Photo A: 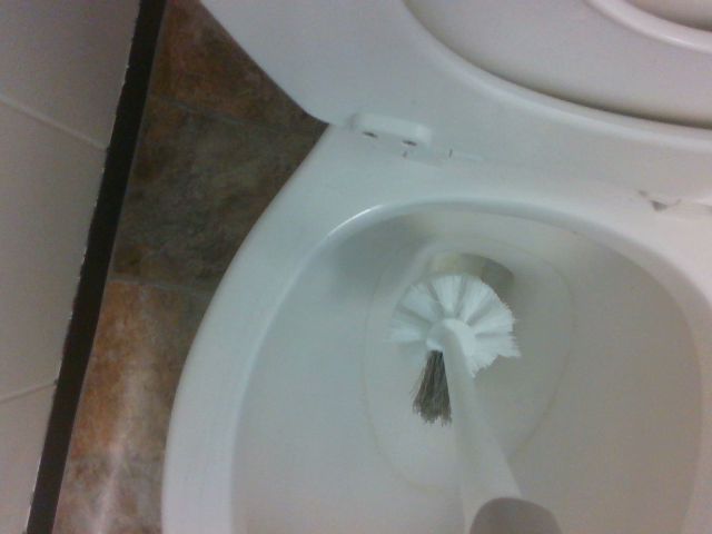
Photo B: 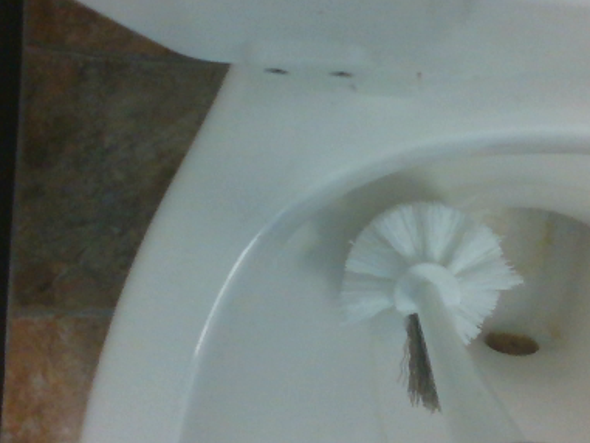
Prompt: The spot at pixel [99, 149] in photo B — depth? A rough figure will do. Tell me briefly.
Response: 80 centimeters, roughly.

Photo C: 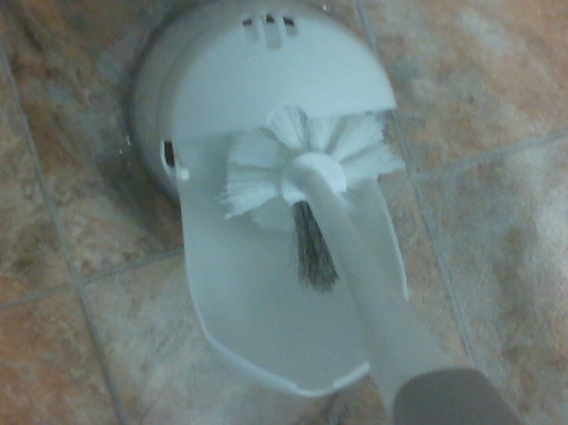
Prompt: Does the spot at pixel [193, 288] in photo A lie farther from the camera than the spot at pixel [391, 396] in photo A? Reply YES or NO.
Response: YES

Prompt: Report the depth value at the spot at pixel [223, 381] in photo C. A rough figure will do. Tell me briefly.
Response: I'd say 53 centimeters.

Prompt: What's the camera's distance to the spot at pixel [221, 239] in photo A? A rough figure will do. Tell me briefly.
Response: Depth: 75 centimeters.

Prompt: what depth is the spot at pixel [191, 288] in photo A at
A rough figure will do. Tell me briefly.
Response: Roughly 76 centimeters from the viewpoint.

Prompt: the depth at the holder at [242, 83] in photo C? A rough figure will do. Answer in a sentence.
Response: The camera is 33 centimeters from the holder at [242, 83] in photo C.

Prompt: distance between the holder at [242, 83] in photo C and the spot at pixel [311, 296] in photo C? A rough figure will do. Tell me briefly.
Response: Just about 11 centimeters.

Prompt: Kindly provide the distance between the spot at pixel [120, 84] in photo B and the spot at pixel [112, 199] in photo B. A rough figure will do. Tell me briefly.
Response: About 10 centimeters, straight-line.

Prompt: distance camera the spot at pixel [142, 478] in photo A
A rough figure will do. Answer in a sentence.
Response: The camera is 78 centimeters from the spot at pixel [142, 478] in photo A.

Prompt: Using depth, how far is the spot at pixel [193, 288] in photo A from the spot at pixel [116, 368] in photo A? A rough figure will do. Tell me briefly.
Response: They're about 13 centimeters apart.

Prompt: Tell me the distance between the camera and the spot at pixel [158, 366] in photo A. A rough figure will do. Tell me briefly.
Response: About 77 centimeters from the camera.

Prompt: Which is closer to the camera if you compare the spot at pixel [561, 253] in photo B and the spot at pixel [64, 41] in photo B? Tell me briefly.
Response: That's the spot at pixel [561, 253] in photo B.

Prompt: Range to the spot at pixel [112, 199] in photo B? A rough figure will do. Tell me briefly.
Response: It's 80 centimeters away.

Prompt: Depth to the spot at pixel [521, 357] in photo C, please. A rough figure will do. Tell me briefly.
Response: About 53 centimeters from the camera.

